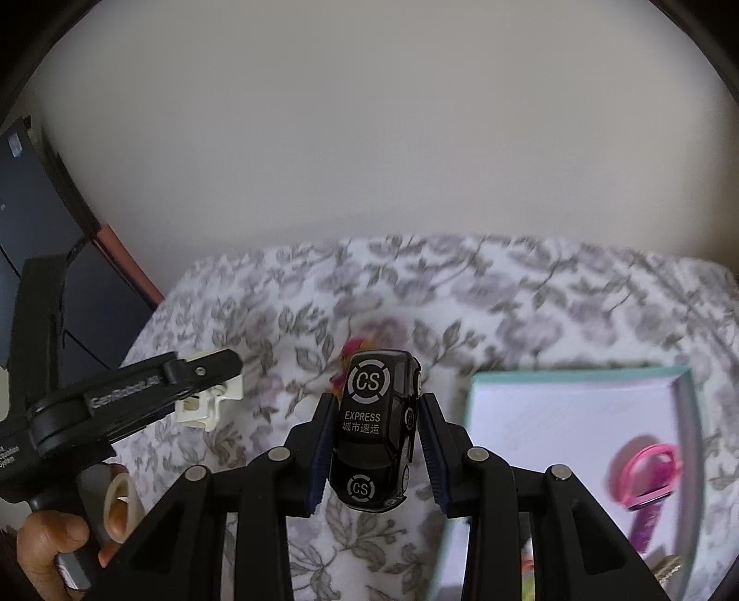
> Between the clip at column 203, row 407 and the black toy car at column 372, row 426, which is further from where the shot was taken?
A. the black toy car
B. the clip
B
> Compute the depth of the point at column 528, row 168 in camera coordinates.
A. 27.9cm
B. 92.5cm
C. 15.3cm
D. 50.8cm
A
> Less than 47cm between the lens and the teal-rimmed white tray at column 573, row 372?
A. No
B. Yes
B
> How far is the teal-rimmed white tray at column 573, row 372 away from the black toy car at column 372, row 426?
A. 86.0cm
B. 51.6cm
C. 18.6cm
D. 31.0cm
C
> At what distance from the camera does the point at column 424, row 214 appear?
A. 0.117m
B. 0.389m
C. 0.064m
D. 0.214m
B
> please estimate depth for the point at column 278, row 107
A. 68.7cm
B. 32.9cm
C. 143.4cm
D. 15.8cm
B
